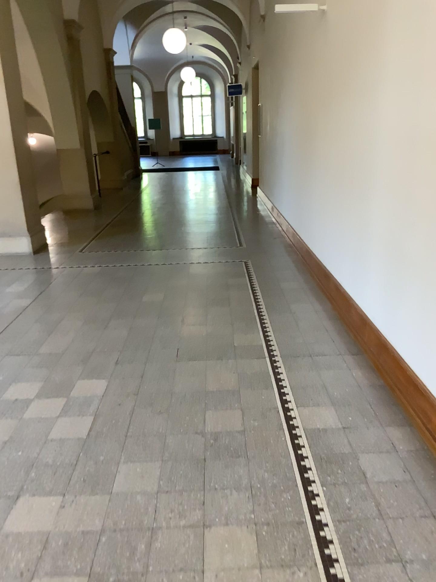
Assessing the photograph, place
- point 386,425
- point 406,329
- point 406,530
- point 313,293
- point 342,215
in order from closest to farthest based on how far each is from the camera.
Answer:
1. point 406,530
2. point 386,425
3. point 406,329
4. point 342,215
5. point 313,293

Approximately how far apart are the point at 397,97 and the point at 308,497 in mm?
2074

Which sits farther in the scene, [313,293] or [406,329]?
[313,293]

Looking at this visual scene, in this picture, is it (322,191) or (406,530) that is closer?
(406,530)

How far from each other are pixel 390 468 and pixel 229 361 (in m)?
1.29

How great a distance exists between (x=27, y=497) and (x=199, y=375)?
1.24m

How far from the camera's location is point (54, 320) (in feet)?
13.0

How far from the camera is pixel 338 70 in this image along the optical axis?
147 inches

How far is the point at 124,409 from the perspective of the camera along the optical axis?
2688 mm

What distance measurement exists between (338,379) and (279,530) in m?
1.22

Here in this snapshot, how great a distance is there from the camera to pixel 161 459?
7.44 ft

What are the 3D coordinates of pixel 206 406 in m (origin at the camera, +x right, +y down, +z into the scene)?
(-0.06, 0.68, 2.69)

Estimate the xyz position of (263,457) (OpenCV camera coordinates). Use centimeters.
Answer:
(22, 81, 227)

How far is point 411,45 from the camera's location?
2.42 meters

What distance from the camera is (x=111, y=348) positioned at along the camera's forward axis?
3.45 meters

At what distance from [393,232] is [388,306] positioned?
46 cm

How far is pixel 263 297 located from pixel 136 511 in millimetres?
2608

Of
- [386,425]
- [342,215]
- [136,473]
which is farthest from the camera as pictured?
[342,215]

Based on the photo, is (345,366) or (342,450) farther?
(345,366)

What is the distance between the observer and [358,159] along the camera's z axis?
334cm

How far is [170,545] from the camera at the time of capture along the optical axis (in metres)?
1.81

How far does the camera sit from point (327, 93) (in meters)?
4.11

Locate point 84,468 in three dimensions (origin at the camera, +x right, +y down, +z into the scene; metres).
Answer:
(-0.61, 0.84, 2.23)
